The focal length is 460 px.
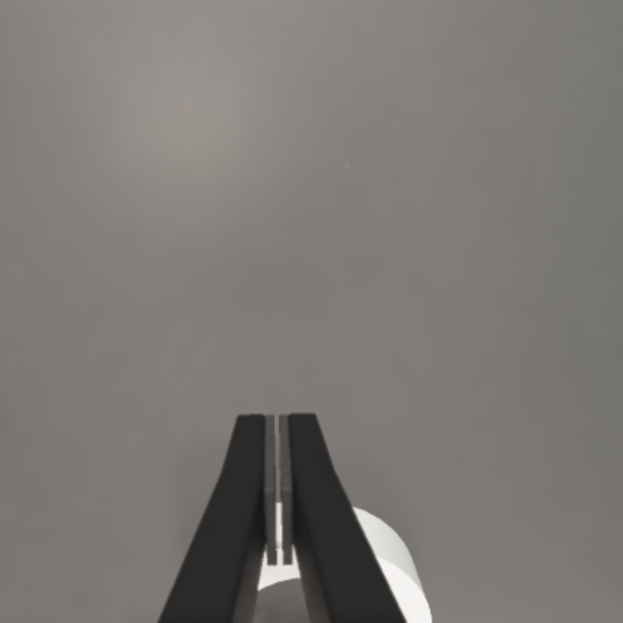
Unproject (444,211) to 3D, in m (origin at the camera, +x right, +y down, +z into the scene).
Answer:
(0.048, -0.037, 0.174)

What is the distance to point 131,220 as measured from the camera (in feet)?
0.53

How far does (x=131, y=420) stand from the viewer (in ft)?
0.63

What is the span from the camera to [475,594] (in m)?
0.25

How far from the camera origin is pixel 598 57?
0.523 feet

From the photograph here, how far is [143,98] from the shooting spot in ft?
0.48

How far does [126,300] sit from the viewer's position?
0.17m

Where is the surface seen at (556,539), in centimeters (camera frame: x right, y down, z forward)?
(11.7, 10.9, 24.1)

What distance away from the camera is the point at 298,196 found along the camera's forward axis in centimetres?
16.6

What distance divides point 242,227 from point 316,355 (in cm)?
6.0

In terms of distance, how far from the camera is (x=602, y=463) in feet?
0.74

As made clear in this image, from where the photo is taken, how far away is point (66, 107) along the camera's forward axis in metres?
0.15

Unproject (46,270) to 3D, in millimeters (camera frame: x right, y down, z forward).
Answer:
(-99, -15, 166)
